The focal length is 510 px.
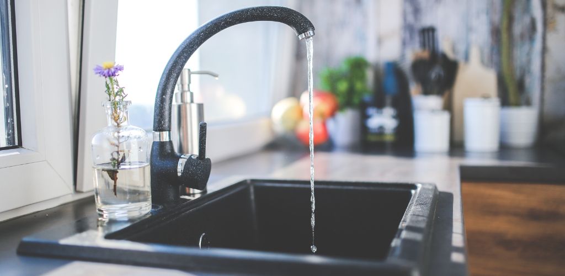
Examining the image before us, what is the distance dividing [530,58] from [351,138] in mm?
736

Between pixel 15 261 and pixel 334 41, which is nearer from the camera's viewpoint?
pixel 15 261

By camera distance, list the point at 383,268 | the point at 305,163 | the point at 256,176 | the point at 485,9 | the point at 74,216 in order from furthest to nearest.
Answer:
the point at 485,9, the point at 305,163, the point at 256,176, the point at 74,216, the point at 383,268

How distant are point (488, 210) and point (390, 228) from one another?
1.74 feet

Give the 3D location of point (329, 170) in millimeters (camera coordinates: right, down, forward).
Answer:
(129, 88, 1399)

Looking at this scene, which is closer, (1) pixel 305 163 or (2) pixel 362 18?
(1) pixel 305 163

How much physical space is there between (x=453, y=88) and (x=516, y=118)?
27 centimetres

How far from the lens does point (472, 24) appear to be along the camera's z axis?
2.02 meters

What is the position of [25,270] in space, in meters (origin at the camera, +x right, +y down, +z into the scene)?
(-0.29, 0.15, 0.58)

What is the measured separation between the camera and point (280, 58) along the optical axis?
2.18 meters

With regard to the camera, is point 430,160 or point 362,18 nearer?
point 430,160

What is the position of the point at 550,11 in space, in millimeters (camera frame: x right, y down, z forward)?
(999, -469, 1910)

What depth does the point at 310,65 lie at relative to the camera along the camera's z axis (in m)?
0.90

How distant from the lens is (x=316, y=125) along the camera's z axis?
1.99 m

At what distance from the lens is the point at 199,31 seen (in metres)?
0.86

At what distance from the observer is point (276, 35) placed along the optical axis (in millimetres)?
2146

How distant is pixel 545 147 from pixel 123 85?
156 centimetres

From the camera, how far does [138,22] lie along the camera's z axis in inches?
48.7

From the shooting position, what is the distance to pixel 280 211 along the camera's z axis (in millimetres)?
1087

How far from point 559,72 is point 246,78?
1.17 m

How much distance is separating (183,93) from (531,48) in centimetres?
152

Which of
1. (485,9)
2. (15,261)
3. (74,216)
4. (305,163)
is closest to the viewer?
(15,261)

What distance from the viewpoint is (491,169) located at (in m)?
1.42
